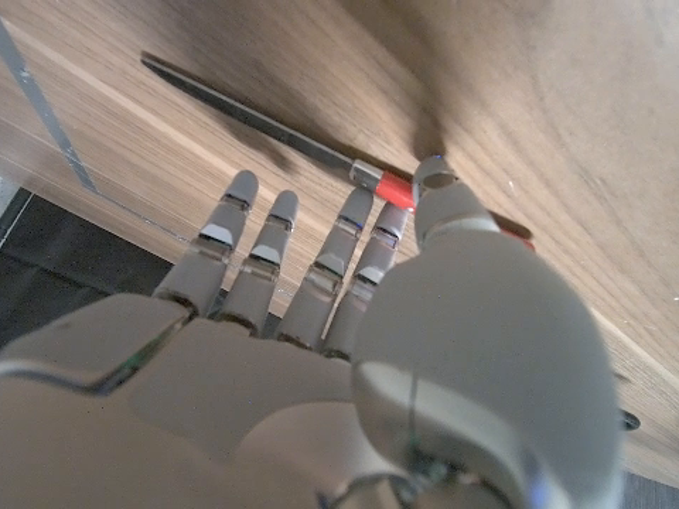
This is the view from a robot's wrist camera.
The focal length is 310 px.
For the spot at pixel (334, 108) versus the spot at pixel (389, 21), closer to the camera is the spot at pixel (389, 21).
Relative to the camera, the red handle at pixel (393, 190) sits at a depth of 0.15 m.
The spot at pixel (529, 192) sits 0.14 m from the camera.
The camera depth at the spot at pixel (635, 137) is 0.10 m.
The spot at pixel (389, 21) lies at a distance from the red handle at pixel (393, 190) of about 0.07 m.
From the lens, the spot at pixel (613, 95) is about 0.10 m away.
